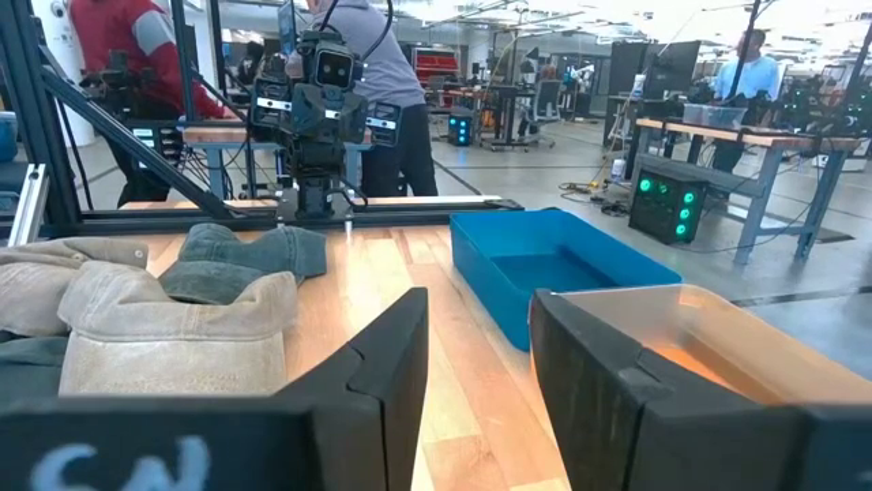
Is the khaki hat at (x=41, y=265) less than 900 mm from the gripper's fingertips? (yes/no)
yes
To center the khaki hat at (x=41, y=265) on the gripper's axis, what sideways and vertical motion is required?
left 356 mm, then down 95 mm
